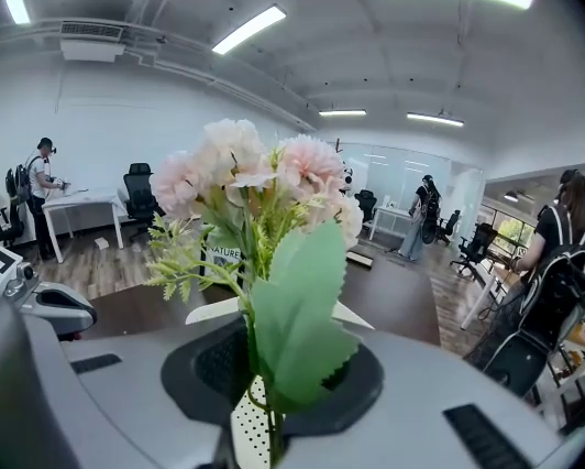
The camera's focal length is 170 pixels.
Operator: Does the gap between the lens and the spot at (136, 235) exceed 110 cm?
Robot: Yes.
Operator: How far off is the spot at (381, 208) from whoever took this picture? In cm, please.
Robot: Roughly 358.7 cm.
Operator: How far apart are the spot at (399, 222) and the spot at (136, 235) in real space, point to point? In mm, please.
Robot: Roughly 5529 mm.
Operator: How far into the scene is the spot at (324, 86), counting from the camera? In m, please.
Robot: Roughly 3.417 m.
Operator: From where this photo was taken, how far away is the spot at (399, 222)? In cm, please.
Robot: Roughly 389.7 cm.
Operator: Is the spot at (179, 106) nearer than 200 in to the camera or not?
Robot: Yes.
